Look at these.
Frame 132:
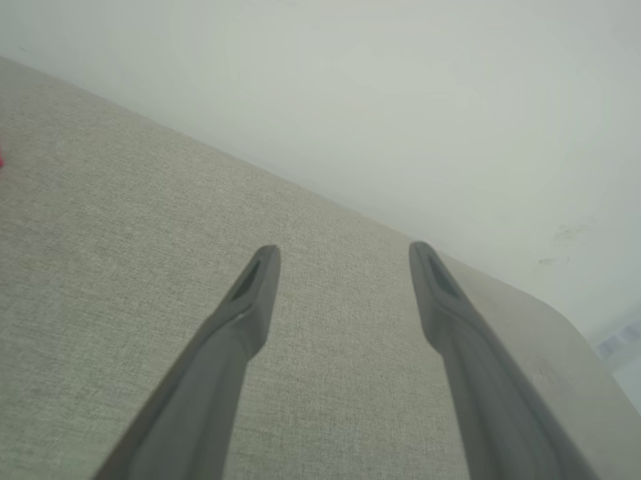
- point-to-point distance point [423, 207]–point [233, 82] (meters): 0.43
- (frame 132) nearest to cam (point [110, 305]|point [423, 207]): point [110, 305]
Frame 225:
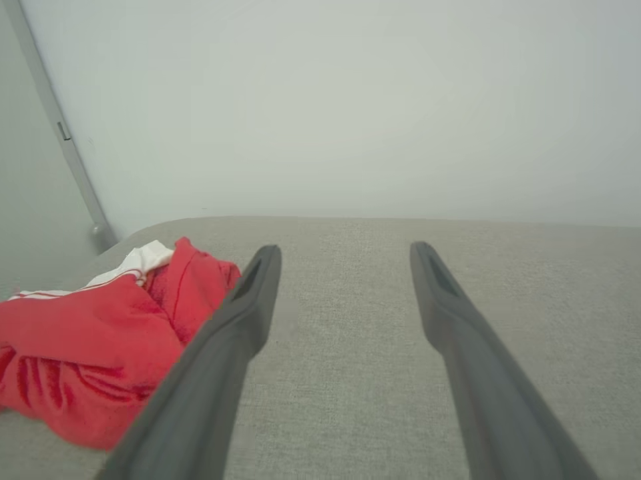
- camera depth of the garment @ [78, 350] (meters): 0.22
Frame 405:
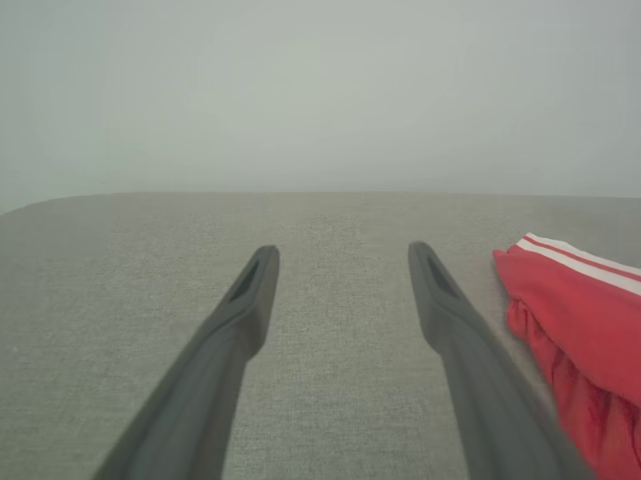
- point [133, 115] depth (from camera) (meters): 0.57
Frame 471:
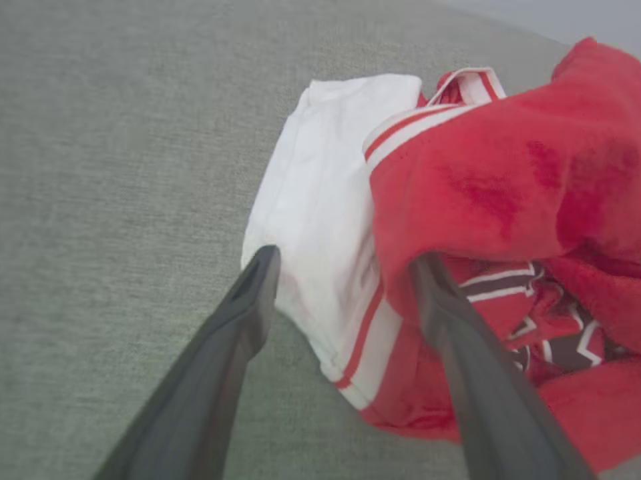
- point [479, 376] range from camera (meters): 0.06
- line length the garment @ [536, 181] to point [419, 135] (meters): 0.04
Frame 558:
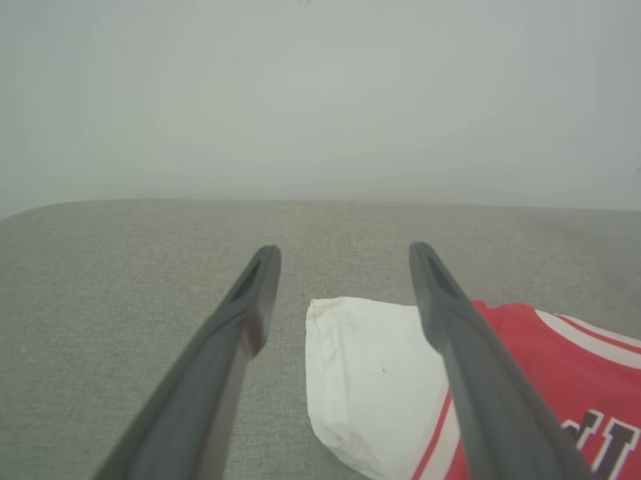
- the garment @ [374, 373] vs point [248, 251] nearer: garment @ [374, 373]
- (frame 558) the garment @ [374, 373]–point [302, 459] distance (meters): 0.07
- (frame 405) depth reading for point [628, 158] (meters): 0.59
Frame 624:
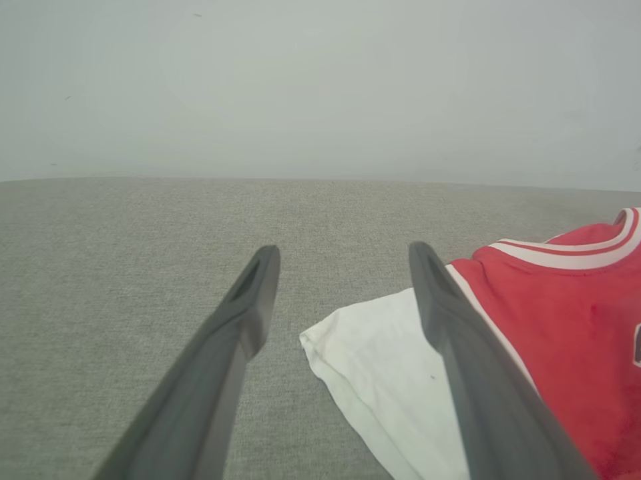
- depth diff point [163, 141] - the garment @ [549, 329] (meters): 0.35
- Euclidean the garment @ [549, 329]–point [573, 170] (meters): 0.58
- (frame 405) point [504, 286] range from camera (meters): 0.28
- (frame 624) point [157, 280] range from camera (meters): 0.26
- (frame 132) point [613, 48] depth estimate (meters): 0.48
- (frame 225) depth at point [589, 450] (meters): 0.17
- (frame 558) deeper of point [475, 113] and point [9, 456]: point [475, 113]
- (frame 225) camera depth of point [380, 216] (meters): 0.66
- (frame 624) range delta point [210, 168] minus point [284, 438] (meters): 0.41
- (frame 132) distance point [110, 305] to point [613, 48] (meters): 0.79
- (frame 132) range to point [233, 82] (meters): 0.54
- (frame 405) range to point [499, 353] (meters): 0.06
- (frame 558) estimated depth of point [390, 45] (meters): 0.51
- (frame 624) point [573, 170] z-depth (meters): 0.60
